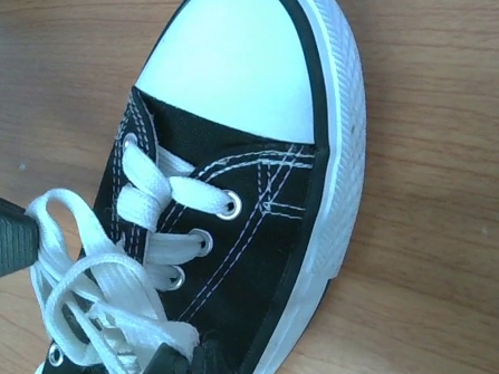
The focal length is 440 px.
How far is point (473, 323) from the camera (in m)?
0.125
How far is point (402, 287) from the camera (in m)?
0.136
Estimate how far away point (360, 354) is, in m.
0.140
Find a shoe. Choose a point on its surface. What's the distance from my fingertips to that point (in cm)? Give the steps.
Where the fingertips would meet: at (194, 366), depth ≈ 9.5 cm
Shoe: at (217, 229), depth ≈ 13.9 cm
Ahead = object depth − fingertip depth = 13.9 − 9.5 = 4.4 cm
Right of the fingertips ≈ 0.8 cm
Down from the fingertips ≈ -2.8 cm
Straight-line distance = √(ahead² + right² + down²) = √(4.4² + 0.8² + (-2.8)²) = 5.3 cm
